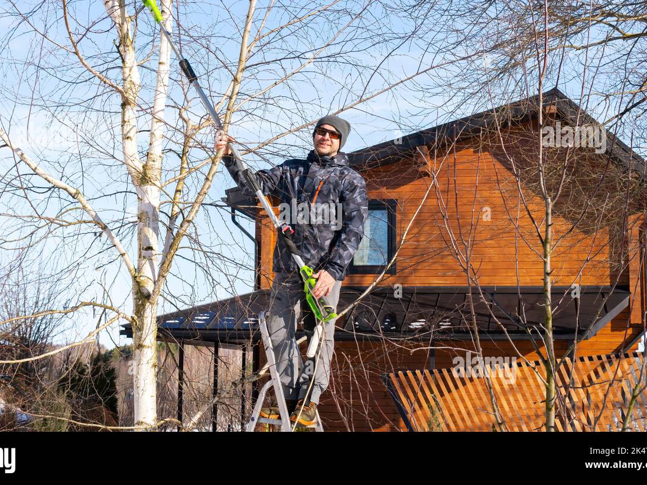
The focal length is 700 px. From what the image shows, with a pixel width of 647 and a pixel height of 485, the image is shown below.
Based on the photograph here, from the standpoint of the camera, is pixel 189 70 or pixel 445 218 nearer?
pixel 445 218

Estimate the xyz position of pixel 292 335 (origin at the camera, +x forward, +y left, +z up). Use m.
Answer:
(4.46, 0.20, -0.59)

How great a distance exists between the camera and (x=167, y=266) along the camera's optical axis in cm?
456

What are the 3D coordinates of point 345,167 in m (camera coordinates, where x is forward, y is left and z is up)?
(4.69, -0.15, 0.50)

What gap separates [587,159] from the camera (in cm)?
1142

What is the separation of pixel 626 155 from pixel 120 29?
9.60 metres

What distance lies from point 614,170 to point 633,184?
7.91ft

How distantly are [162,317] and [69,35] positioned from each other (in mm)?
1963

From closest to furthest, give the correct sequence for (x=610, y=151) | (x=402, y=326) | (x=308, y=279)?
(x=610, y=151) → (x=308, y=279) → (x=402, y=326)

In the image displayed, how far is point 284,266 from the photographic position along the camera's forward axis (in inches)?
177

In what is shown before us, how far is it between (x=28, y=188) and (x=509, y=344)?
10.2m

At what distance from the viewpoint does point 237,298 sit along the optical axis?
4.46 metres

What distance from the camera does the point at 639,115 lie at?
389 inches

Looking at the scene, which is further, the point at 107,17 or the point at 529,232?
the point at 107,17

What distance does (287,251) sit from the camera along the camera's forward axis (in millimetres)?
4477

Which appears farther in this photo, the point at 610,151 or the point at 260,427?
the point at 260,427

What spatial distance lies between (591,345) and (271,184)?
1082cm

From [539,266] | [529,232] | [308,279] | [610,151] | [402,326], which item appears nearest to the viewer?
[610,151]

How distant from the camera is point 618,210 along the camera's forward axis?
432 inches

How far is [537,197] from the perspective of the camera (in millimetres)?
13015

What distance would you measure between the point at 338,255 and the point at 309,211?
0.38m

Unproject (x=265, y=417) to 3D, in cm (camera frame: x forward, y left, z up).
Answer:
(438, 36, -109)

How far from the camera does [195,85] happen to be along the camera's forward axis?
4337 mm
